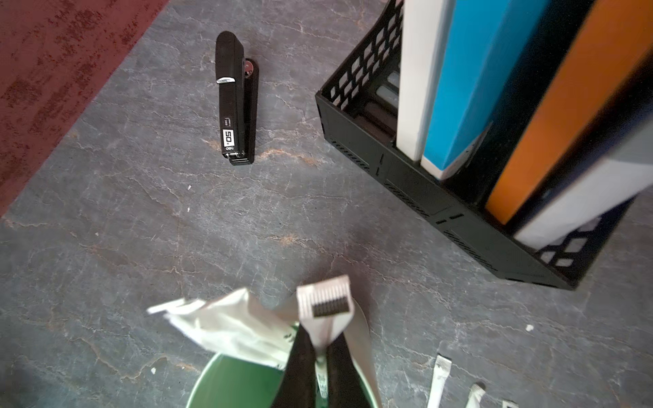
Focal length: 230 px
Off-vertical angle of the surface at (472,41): 1°
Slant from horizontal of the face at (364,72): 86°
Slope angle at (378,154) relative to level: 90°
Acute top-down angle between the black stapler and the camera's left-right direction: 88°
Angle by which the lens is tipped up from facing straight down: 13°
